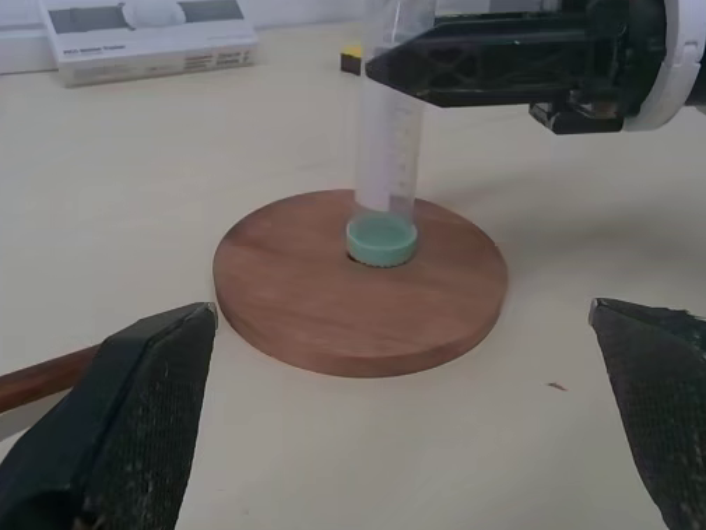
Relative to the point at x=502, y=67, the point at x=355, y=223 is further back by 7.8 centimetres.
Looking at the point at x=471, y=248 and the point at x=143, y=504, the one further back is the point at x=471, y=248.
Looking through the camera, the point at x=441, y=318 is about 22.9 centimetres away.
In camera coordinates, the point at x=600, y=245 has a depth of 29.9 centimetres.
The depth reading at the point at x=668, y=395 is 7.7 centimetres.
